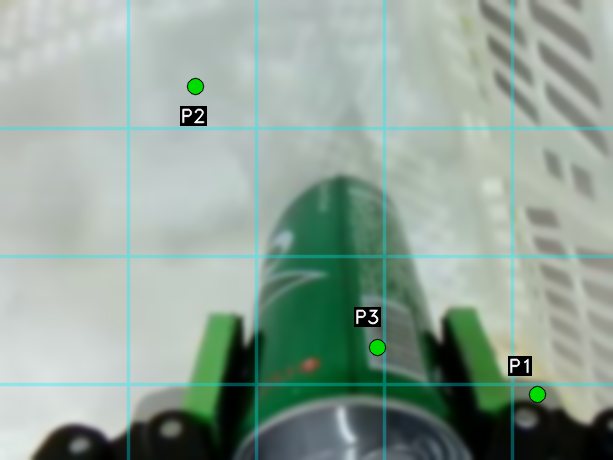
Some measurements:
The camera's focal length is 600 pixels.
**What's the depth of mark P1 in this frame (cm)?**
11.3 cm

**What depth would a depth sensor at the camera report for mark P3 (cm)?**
12.1 cm

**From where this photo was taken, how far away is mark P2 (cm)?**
23.4 cm

